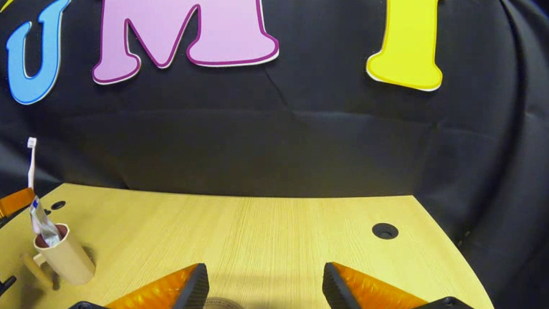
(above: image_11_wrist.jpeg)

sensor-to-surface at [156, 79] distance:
35.3cm
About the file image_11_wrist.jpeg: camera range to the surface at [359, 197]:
49.6cm
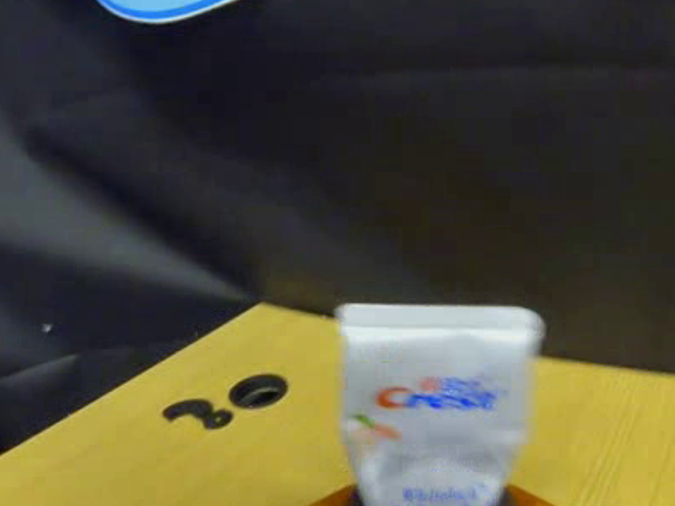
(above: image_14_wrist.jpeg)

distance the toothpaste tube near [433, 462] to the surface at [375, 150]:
27.5cm
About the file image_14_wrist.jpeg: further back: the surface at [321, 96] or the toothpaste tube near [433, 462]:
The surface at [321, 96]
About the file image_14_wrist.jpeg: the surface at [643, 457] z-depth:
27.8cm
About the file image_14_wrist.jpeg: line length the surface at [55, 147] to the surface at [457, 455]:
57.8cm
